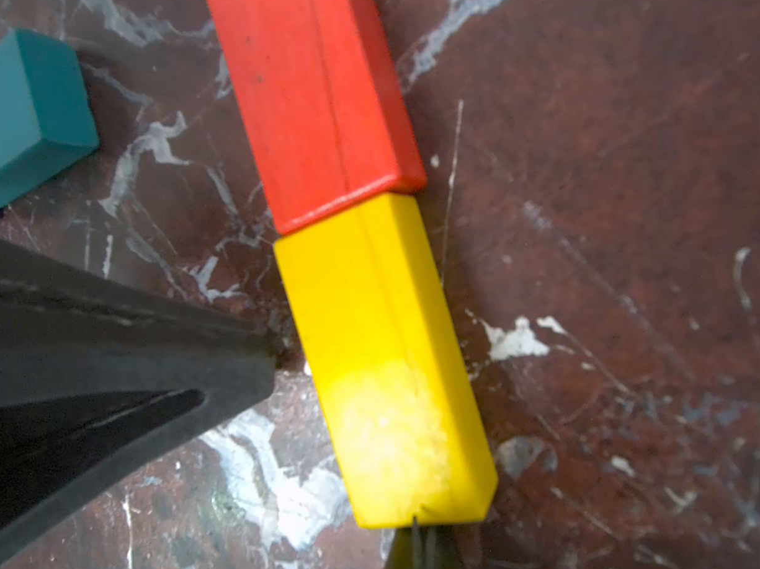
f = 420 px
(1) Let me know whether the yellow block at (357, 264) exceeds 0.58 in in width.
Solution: Yes
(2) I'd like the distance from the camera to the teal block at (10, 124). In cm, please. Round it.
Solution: ~11 cm
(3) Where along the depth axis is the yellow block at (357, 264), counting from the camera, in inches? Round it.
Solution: ~3 in
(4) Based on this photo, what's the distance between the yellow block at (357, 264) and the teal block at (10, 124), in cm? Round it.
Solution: ~11 cm
